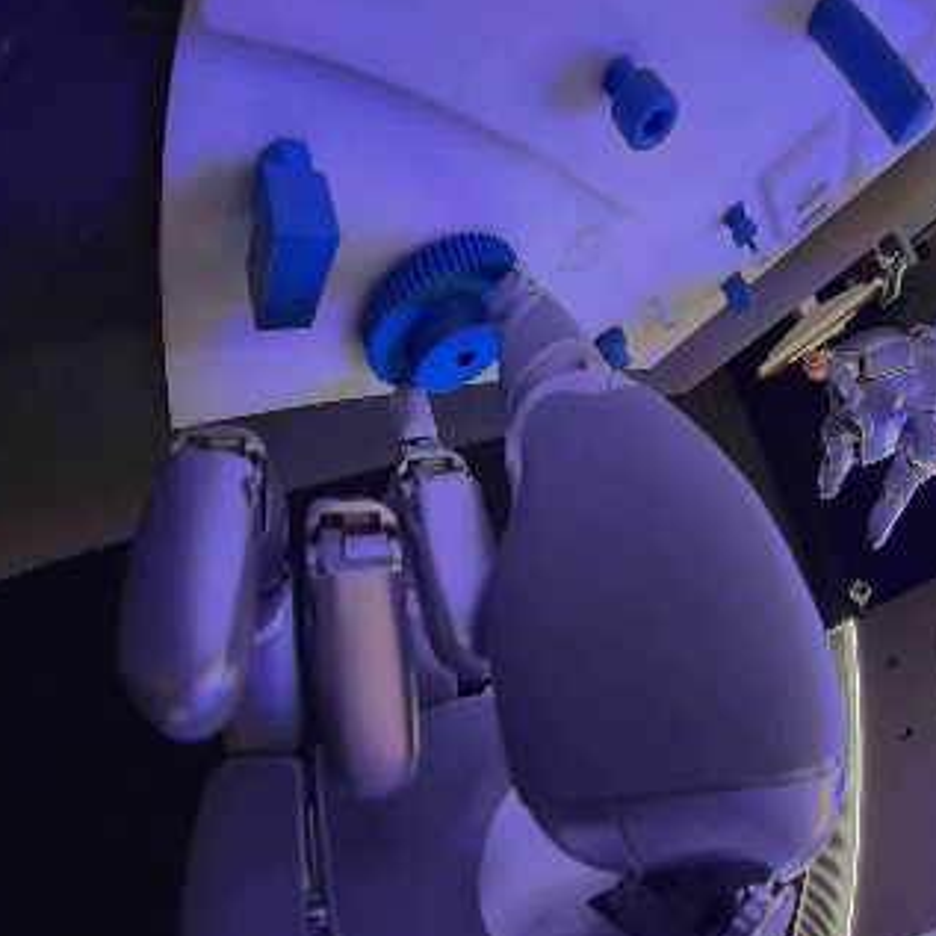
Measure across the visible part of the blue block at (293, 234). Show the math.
Physical size ~ 3.2 cm
Endpoints: (293, 140), (293, 329)
Size in pixels = 329 - 140 = 189 px
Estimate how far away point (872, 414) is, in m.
0.202
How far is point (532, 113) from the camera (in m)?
0.077
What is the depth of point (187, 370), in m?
0.098
